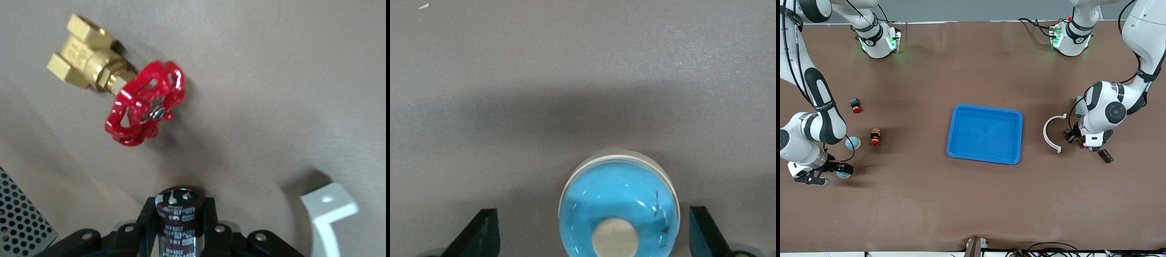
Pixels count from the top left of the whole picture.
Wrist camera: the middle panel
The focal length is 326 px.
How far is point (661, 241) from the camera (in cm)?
14.4
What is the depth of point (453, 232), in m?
0.18
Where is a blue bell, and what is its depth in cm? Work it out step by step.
Position in the image: (620, 221)
Endpoints: (559, 217), (679, 217)
Apparent size = 679 - 559 = 120 px
Physical size ~ 5.5 cm
Depth = focal length * physical size / apparent size = 326 * 5.5 / 120 = 14.9 cm
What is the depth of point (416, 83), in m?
0.18
